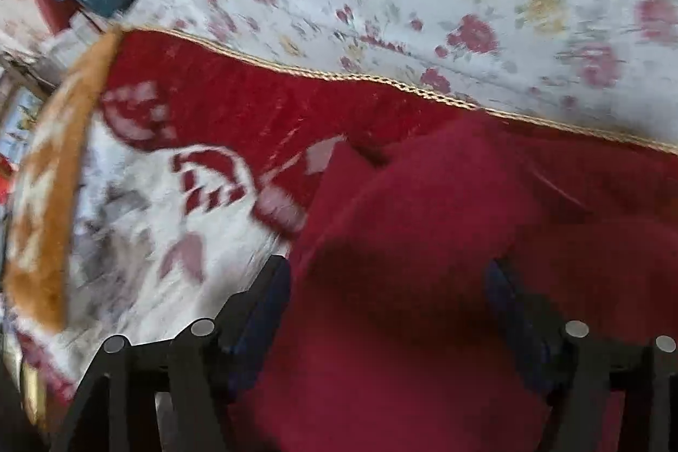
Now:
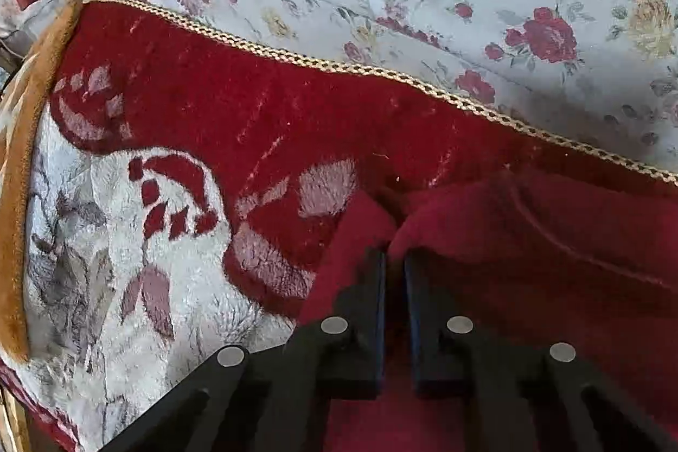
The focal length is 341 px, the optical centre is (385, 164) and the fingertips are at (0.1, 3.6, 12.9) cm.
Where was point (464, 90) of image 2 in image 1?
[428, 85]
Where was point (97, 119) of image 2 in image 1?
[143, 123]
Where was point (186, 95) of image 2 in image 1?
[219, 103]
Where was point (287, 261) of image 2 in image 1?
[296, 205]
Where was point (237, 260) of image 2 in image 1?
[259, 209]
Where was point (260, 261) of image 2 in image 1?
[276, 208]
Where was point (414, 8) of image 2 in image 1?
[384, 27]
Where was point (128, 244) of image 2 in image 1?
[168, 223]
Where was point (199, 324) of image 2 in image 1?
[226, 264]
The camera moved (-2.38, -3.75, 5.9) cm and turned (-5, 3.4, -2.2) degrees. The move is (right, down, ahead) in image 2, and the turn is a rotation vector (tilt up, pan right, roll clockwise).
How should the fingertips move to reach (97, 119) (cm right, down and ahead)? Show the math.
Same point in image 1: (143, 123)
Lens distortion: large, but it mostly cancels out here
With the camera's turn undone = (143, 123) rotated by (5, -3.4, 2.2) degrees = (109, 79)
Disparity in y = 79 - 119 = -40 px
Pixels from centre = 79 - 164 = -85 px
Depth = (focal length * move down - pixels from centre * move ahead) / disparity = (341 * (-3.75) - (-85) * 5.9) / (-40) = (-1278.75 - (-501.5)) / (-40) = -777.25 / (-40) = 19.4 cm
Right of the camera ~ -22.6 cm
Down from the camera ~ -3.5 cm
Offset = (right, down, depth) - fingertips = (-22.6, -3.5, 19.4) - (0.1, 3.6, 12.9) = (-22.7, -7.1, 6.5) cm
Would closing now pinch that exact spot? no
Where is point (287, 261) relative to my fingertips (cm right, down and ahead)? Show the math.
Same point in image 1: (296, 205)
Lens distortion: small
With the camera's turn undone = (296, 205) rotated by (5, -3.4, 2.2) degrees = (274, 172)
Disparity in y = 172 - 261 = -89 px
Pixels from centre = 172 - 164 = 8 px
Depth = (focal length * move down - pixels from centre * move ahead) / disparity = (341 * (-3.75) - 8 * 5.9) / (-89) = (-1278.75 - 47.2) / (-89) = -1325.95 / (-89) = 14.9 cm
Right of the camera ~ -4.6 cm
Down from the camera ~ 4.5 cm
Offset = (right, down, depth) - fingertips = (-4.6, 4.5, 14.9) - (0.1, 3.6, 12.9) = (-4.7, 0.9, 2.0) cm
Would closing now pinch that exact spot? no
